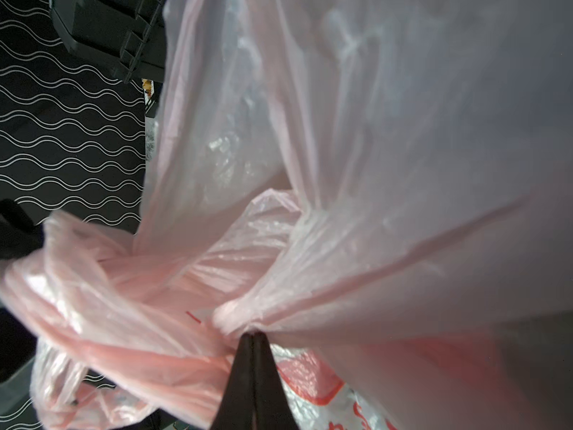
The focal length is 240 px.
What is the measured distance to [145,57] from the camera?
0.989 feet

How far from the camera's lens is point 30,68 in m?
0.423

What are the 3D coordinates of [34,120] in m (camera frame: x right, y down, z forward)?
(-0.525, -0.183, 0.432)

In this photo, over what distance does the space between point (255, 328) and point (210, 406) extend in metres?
0.030

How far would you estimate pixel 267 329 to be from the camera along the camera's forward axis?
0.098 metres

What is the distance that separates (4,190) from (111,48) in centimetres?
38.5

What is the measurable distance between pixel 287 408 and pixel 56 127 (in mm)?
678

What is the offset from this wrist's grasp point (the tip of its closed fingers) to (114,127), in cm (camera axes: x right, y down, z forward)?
(-41.8, -25.4, 45.0)

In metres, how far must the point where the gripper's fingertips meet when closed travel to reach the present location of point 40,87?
0.678

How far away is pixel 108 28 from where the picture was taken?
25.5cm

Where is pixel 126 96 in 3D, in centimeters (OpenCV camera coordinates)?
(-41.1, -28.4, 56.2)

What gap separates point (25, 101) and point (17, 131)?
0.195ft

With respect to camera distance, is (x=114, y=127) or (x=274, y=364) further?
(x=114, y=127)

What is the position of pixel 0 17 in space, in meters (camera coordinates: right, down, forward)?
(-0.550, -0.354, 0.386)

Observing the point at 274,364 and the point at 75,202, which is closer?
the point at 274,364

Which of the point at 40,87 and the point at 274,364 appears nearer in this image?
the point at 274,364

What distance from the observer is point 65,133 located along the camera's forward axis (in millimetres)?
472

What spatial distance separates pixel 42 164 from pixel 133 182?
180 mm

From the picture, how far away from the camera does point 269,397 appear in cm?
6.4

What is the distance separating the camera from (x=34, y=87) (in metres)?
0.429

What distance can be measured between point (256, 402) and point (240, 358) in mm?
15

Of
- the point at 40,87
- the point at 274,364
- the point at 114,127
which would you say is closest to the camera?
the point at 274,364

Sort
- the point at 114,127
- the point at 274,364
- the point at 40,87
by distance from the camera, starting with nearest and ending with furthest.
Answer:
the point at 274,364
the point at 40,87
the point at 114,127

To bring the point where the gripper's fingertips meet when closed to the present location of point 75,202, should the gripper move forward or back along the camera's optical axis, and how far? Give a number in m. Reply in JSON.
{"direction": "forward", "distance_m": 0.399}

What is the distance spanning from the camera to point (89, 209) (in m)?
0.516

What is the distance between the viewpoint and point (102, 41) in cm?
26.9
